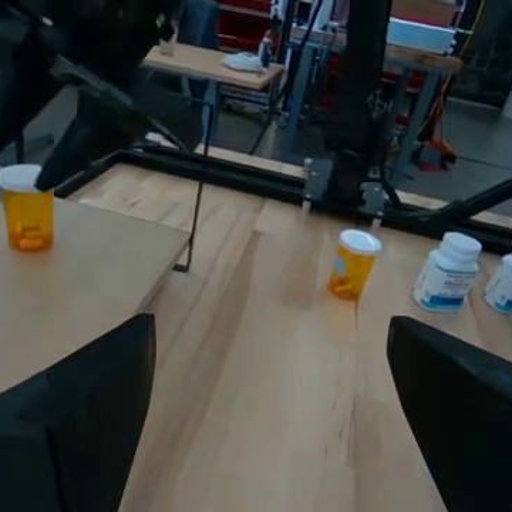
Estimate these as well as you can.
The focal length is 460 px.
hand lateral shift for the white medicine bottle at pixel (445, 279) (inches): right 8.4
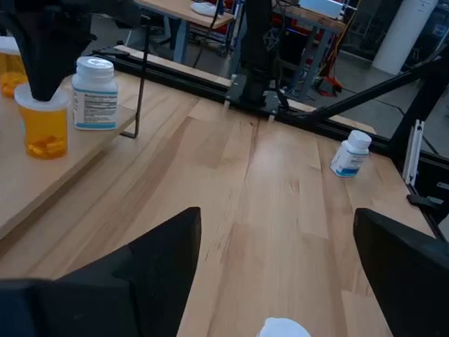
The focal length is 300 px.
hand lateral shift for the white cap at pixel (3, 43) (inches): left 12.7
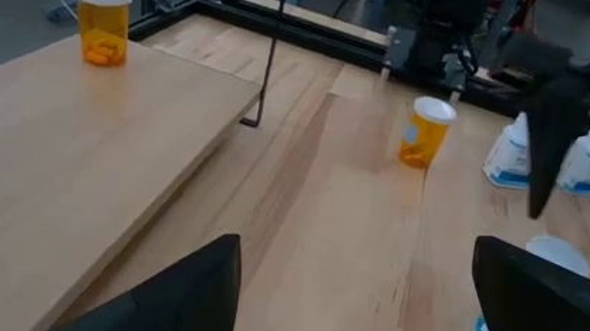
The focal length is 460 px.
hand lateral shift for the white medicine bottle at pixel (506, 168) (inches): right 7.5
